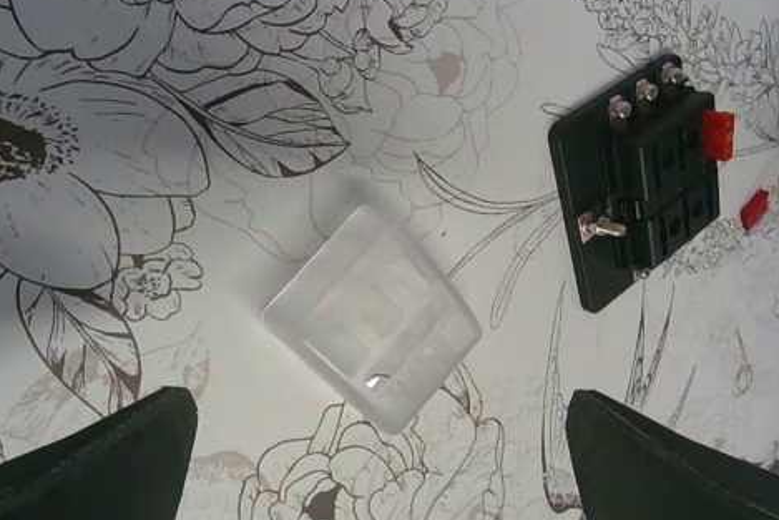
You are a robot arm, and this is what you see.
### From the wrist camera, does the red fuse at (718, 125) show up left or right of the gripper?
right

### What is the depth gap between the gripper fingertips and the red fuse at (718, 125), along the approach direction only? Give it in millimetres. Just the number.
132

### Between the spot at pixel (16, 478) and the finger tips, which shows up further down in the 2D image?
the spot at pixel (16, 478)

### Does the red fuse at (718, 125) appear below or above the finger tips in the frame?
above

